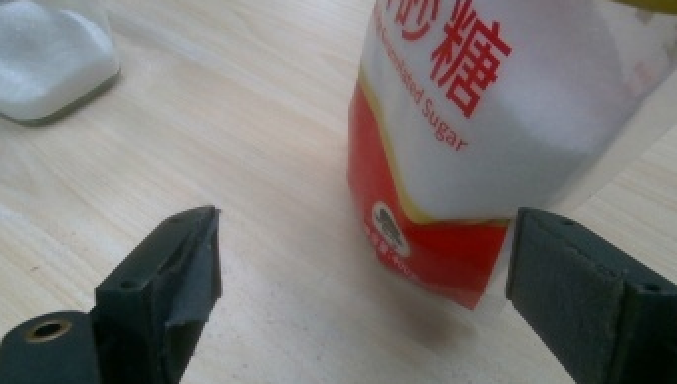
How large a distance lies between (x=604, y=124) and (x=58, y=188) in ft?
0.716

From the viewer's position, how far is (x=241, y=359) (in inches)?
6.12

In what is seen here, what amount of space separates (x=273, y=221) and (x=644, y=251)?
0.175 metres

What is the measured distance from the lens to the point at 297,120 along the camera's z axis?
24.8 centimetres

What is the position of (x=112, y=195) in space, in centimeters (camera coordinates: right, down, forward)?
(-10.7, 0.2, 20.0)

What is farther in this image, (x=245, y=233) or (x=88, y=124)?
(x=88, y=124)

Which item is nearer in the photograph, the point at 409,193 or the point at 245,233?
the point at 409,193

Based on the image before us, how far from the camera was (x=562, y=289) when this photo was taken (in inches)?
3.20

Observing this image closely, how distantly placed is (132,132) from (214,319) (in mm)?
122

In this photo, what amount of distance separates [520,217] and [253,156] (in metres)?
0.153

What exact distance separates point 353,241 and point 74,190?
134 mm

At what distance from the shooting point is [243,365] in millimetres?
154

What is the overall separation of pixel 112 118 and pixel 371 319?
17.8 cm

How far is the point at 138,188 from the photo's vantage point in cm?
20.5

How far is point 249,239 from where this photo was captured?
0.626ft

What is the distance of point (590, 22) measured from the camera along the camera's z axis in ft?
0.277

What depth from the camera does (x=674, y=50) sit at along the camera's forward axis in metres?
0.081

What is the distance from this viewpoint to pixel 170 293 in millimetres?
70

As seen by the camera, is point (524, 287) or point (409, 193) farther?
point (409, 193)

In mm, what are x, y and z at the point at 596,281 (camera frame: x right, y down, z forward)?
(43, 15, 73)

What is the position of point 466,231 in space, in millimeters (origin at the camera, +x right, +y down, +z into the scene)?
(38, 12, 129)

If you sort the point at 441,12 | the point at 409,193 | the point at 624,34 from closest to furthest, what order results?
the point at 624,34, the point at 441,12, the point at 409,193

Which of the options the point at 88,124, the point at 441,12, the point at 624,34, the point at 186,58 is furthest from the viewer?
the point at 186,58
